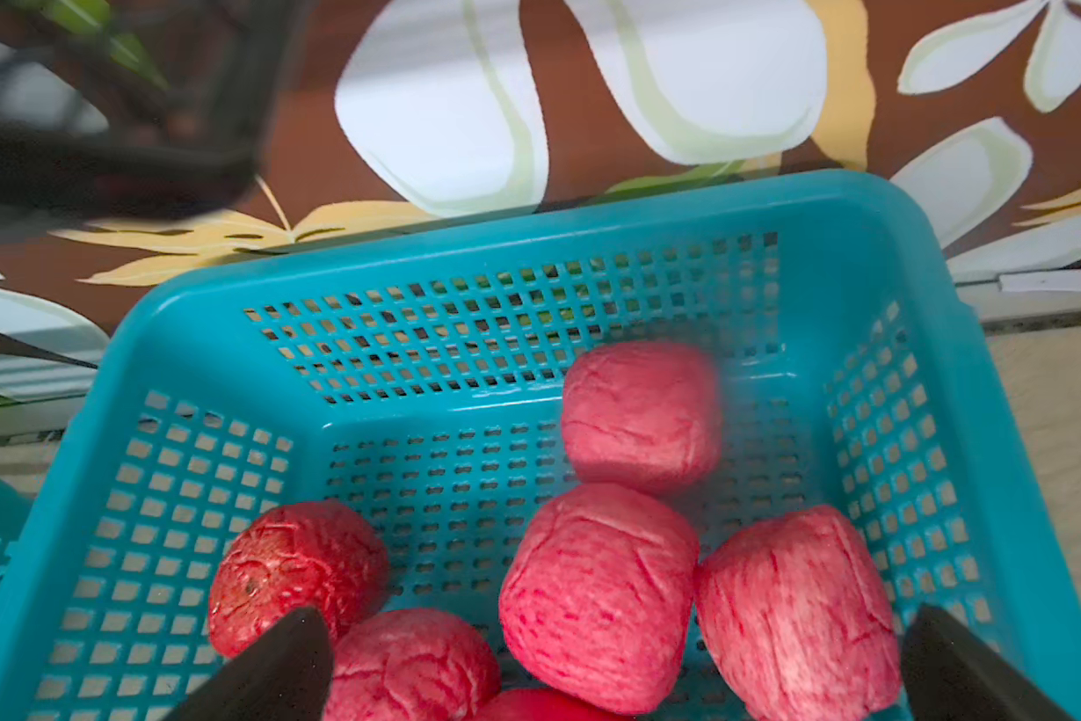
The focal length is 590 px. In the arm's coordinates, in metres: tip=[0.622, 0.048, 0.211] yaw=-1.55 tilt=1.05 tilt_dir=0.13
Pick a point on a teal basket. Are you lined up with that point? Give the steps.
Teal basket: pixel (355, 375)
Where the gripper would land, going straight down: (698, 691)
Error right in the image ≈ -0.169 m
Error up in the image ≈ 0.132 m
Image right, in the arm's axes = (cos(yaw), sin(yaw)) = (cos(-1.55), sin(-1.55)) = (0.021, -1.000)
Image up, in the arm's axes = (-sin(yaw), cos(yaw)) = (1.000, 0.021)
Move = error right * image right + error up * image up = -0.169 * (0.021, -1.000) + 0.132 * (1.000, 0.021) = (0.128, 0.172) m
Goal = tip + move = (0.622, 0.048) + (0.128, 0.172) = (0.750, 0.220) m
Length of the move = sqrt(0.128^2 + 0.172^2) = 0.214 m
Lined up (within 0.02 m)? 0.214 >= 0.02, so no
